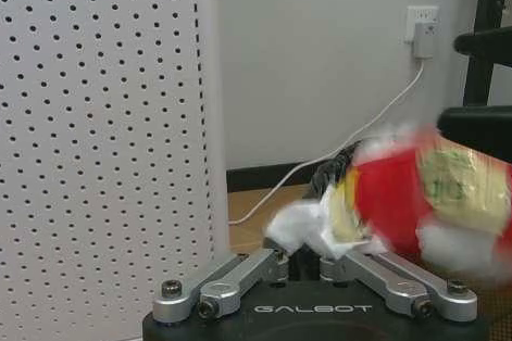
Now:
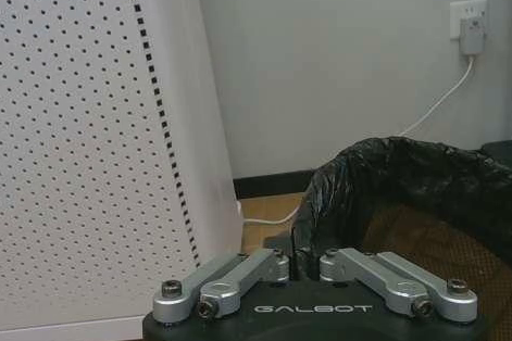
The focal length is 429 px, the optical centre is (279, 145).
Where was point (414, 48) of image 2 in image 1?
[373, 48]
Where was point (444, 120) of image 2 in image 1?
[393, 120]
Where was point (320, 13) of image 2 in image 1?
[287, 3]
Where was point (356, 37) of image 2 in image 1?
[320, 32]
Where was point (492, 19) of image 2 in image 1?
[441, 26]
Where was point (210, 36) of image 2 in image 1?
hidden
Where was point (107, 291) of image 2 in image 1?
[94, 321]
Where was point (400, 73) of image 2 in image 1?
[358, 72]
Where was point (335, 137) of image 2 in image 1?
[291, 135]
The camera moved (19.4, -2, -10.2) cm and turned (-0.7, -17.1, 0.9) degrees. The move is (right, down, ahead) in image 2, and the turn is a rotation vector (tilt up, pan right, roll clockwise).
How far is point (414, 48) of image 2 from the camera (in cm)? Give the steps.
In image 1: (373, 48)
Lens distortion: small
Without the rotation = (373, 48) rotated by (0.7, 17.1, -0.9) degrees = (520, 28)
Disparity in x = 520 - 414 = 106 px
Pixels from centre = 520 - 279 = 241 px
Depth = (focal length × move right - pixels from centre × move ahead) / disparity = (429 × 19.4 - 241 × (-10.2)) / 106 = (8322.6 - (-2458.2)) / 106 = 10780.8 / 106 = 101.7 cm
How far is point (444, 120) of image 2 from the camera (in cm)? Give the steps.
In image 1: (393, 120)
Lens distortion: small
Without the rotation = (393, 120) rotated by (0.7, 17.1, -0.9) degrees = (547, 108)
Disparity in x = 547 - 444 = 103 px
Pixels from centre = 547 - 279 = 268 px
Depth = (focal length × move right - pixels from centre × move ahead) / disparity = (429 × 19.4 - 268 × (-10.2)) / 103 = (8322.6 - (-2733.6)) / 103 = 11056.2 / 103 = 107.3 cm
